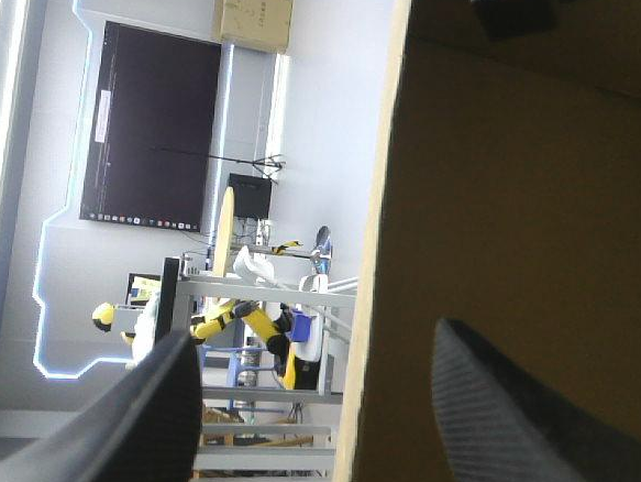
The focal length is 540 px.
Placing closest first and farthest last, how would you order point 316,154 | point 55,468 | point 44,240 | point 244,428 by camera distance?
point 55,468 < point 244,428 < point 316,154 < point 44,240

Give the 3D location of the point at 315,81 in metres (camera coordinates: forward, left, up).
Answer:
(4.577, 0.047, 1.353)

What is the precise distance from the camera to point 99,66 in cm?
544.6

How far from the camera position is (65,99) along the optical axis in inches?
211.85

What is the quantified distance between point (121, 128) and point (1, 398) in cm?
290.5

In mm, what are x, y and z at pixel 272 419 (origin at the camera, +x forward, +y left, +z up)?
(4392, 386, -1422)

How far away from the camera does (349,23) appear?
3.834 m

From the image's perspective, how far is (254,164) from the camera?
5895 millimetres

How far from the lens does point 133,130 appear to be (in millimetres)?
5560

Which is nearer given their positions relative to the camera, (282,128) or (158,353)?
(158,353)

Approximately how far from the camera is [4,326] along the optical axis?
5.331 meters

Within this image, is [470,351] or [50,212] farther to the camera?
[50,212]

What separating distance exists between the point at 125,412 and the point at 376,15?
11.639ft

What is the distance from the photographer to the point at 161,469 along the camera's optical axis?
9.4 centimetres

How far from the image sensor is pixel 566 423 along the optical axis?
0.078m

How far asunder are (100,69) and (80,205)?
1.389 metres

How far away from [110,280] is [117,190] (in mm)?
919

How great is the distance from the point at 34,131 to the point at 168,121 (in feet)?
4.205

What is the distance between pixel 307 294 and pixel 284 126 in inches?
148.05

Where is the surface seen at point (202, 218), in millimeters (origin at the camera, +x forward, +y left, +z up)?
(5802, 1263, 243)

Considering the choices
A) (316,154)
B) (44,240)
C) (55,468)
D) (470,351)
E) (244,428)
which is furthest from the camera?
(44,240)

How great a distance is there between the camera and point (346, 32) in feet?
12.703

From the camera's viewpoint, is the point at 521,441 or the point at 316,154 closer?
the point at 521,441
